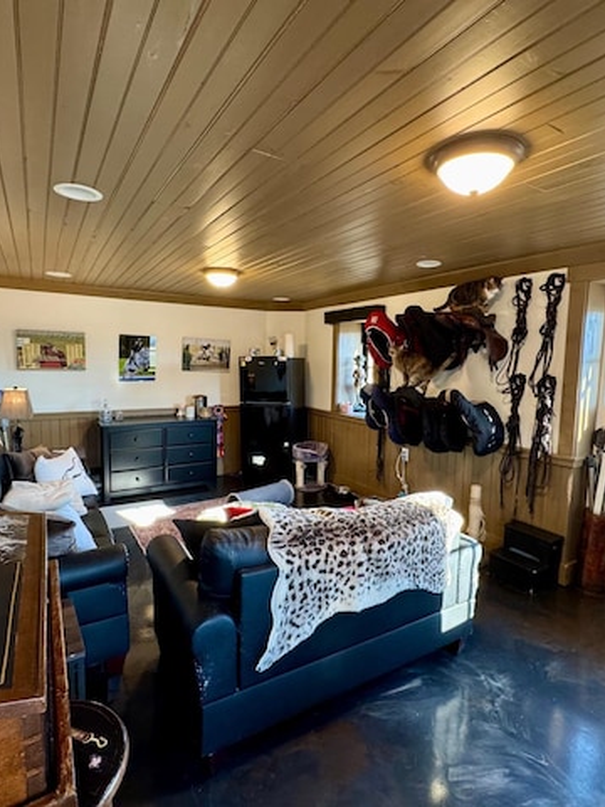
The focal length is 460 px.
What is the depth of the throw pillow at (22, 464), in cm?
326.0
